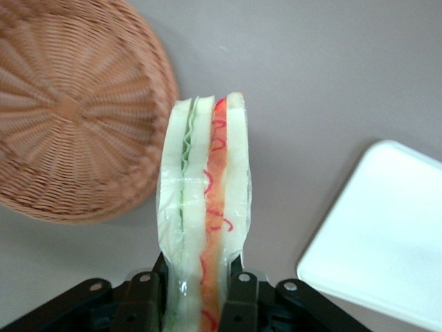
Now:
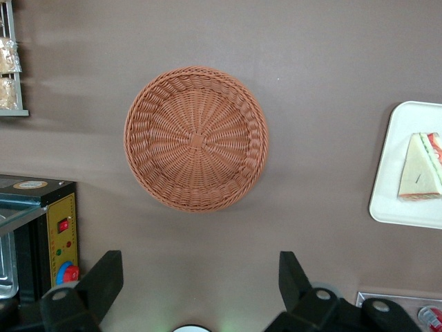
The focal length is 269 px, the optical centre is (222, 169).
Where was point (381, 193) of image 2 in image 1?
[318, 249]
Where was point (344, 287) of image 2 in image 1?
out of view
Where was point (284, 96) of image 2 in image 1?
[226, 79]
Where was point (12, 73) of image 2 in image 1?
out of view
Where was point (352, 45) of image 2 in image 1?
[347, 32]
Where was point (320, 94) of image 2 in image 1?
[278, 92]
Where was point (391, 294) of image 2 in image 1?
out of view
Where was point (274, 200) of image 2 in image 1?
hidden
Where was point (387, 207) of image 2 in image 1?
[319, 268]
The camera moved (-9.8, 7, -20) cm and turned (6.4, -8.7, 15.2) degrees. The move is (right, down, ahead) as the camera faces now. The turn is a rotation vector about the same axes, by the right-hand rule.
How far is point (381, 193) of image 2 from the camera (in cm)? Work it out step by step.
Match in image 1: (318, 249)
Lens distortion: small
Corrected for the turn = (318, 249) rotated by (-6.4, 8.7, -15.2) degrees = (396, 253)
Disparity in y = 253 - 193 = 60 px
Pixels from centre = 253 - 169 = 84 px
Depth = (focal length · move down - pixels from centre · move ahead) / disparity = (269 · 7 - 84 · (-20)) / 60 = (1883 - (-1680)) / 60 = 3563 / 60 = 59.4 cm
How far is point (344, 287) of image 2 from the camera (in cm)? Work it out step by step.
Match in image 1: out of view, so can't triangulate
Estimated depth ≈ 64.7 cm
